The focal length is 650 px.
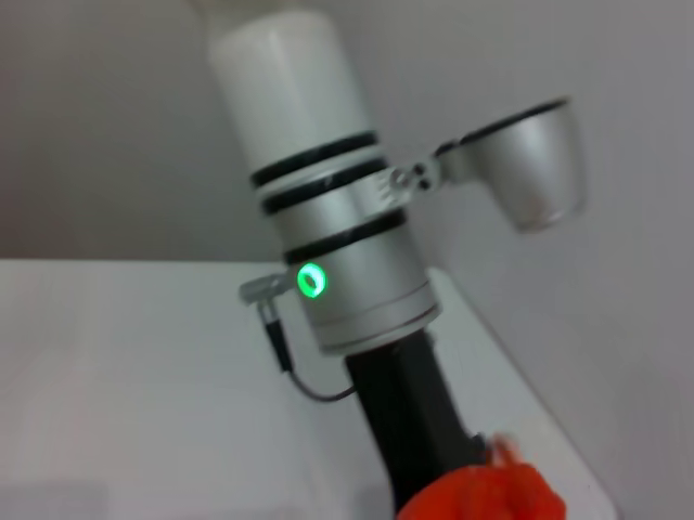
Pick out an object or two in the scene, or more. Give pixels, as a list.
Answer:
- orange (483, 496)

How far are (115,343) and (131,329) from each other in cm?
2.5

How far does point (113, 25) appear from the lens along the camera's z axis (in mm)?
816

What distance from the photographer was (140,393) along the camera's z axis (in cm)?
57.1

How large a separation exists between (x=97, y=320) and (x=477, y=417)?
0.378 m

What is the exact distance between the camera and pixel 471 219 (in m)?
0.774

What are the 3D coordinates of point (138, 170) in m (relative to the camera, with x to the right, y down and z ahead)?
(-0.311, -0.131, 0.949)

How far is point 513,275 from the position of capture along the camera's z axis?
70.7cm

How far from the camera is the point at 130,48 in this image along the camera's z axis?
0.836 metres

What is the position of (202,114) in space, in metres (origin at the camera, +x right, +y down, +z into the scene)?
(-0.207, -0.201, 0.899)

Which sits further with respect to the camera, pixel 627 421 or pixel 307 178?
pixel 627 421

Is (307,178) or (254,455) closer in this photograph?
(307,178)

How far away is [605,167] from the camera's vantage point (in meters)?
0.564

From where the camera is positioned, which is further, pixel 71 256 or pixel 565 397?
pixel 71 256

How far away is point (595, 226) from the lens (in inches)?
22.82

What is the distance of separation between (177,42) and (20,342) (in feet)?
1.407

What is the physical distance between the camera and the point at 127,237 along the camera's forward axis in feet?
3.371

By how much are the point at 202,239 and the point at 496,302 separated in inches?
19.75
